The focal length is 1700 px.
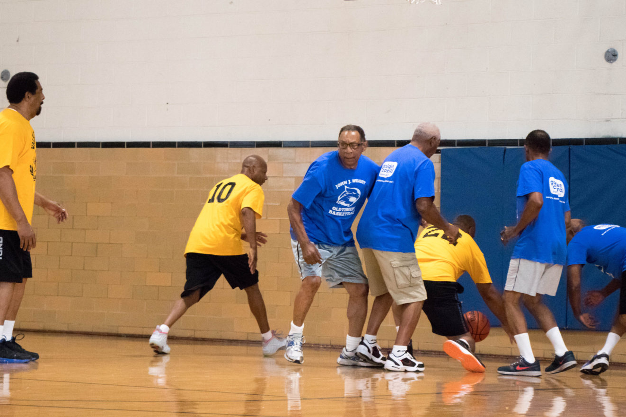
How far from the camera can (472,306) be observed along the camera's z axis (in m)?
16.2

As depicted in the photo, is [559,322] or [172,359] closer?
[172,359]

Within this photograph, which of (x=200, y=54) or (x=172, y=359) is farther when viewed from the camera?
(x=200, y=54)

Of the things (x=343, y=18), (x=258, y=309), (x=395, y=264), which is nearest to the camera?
(x=395, y=264)

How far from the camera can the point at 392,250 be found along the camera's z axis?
11964mm

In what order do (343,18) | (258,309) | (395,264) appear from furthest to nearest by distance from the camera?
(343,18) → (258,309) → (395,264)

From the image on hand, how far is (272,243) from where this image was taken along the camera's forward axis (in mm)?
17698

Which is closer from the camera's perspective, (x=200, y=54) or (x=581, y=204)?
(x=581, y=204)

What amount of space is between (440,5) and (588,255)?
462cm

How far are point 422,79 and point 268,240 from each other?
2.36m

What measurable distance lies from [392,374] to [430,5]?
6434 mm

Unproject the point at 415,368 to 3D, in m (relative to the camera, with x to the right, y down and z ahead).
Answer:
(0.73, 1.13, 12.00)

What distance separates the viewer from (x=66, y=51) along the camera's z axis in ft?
64.8

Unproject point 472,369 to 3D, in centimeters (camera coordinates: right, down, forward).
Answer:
(117, 118, 1244)

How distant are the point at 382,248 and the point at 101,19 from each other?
844 centimetres

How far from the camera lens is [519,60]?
648 inches

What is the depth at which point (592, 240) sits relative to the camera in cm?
1308

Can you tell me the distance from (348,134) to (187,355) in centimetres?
284

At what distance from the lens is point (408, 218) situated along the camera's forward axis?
1213 centimetres

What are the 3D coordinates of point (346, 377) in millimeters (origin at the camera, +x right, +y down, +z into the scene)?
(216, 1086, 10903)

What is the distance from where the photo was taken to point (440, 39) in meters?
17.0

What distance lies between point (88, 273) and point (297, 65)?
3.42 metres

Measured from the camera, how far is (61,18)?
1983 centimetres
